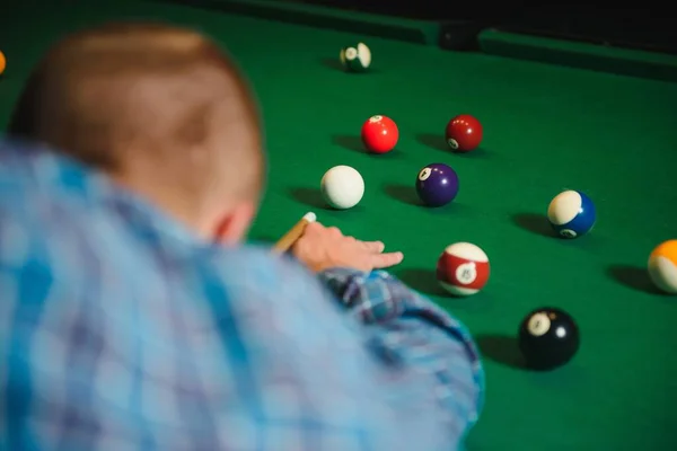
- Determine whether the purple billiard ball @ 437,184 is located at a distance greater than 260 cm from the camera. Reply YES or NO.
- NO
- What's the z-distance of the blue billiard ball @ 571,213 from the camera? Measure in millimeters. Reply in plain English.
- Measured from the camera, the blue billiard ball @ 571,213 is 1521 mm away.
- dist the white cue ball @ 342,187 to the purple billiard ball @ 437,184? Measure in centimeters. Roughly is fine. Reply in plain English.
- The straight-line distance between the white cue ball @ 342,187 and the purple billiard ball @ 437,184 is 12 cm.
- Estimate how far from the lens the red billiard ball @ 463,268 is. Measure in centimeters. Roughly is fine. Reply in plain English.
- Looking through the camera, the red billiard ball @ 463,268 is about 139 cm away.
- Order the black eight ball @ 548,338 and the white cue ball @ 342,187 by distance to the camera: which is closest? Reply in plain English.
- Of the black eight ball @ 548,338 and the white cue ball @ 342,187, the one in front from the camera's view is the black eight ball.
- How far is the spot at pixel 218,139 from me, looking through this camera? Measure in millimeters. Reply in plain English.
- The spot at pixel 218,139 has a depth from the camera of 1000 mm.
